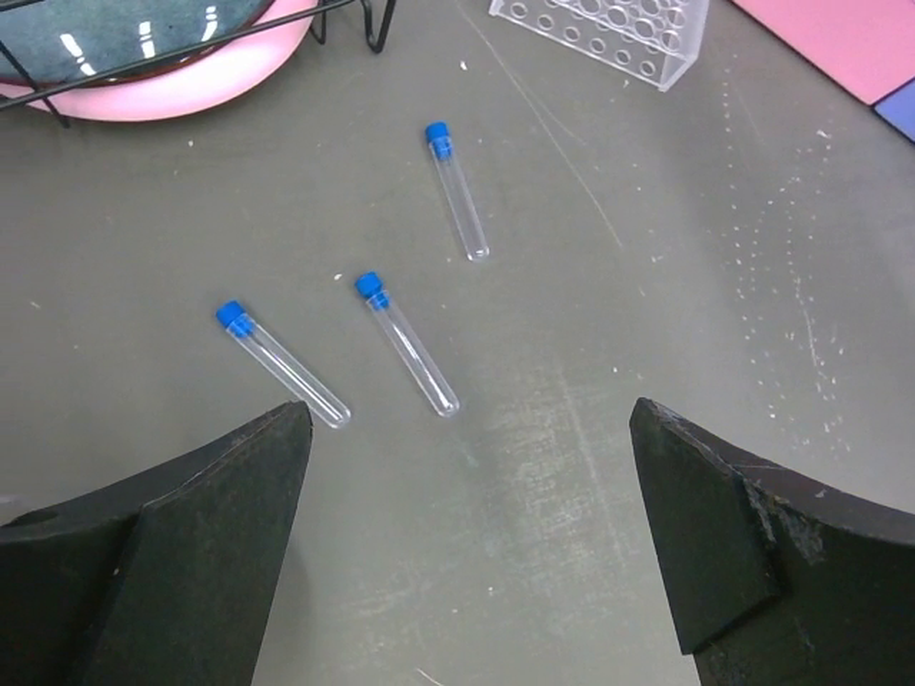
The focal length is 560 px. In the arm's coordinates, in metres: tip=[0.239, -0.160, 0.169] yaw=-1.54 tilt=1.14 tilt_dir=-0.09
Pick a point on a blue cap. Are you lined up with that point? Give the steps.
Blue cap: at (369, 285)
Going straight down, the gripper lands at: (399, 451)
Error right in the image ≈ -0.019 m
Error up in the image ≈ 0.086 m
Image right, in the arm's axes = (cos(yaw), sin(yaw)) = (cos(-1.54), sin(-1.54)) = (0.031, -1.000)
Image up, in the arm's axes = (-sin(yaw), cos(yaw)) = (1.000, 0.031)
Move = error right · image right + error up · image up = -0.019 · (0.031, -1.000) + 0.086 · (1.000, 0.031) = (0.085, 0.022) m
Target = tip + move = (0.239, -0.160) + (0.085, 0.022) = (0.324, -0.138) m
Distance to move = √(0.085² + 0.022²) = 0.088 m
Lined up (within 0.02 m)? 0.088 ≥ 0.02, so no
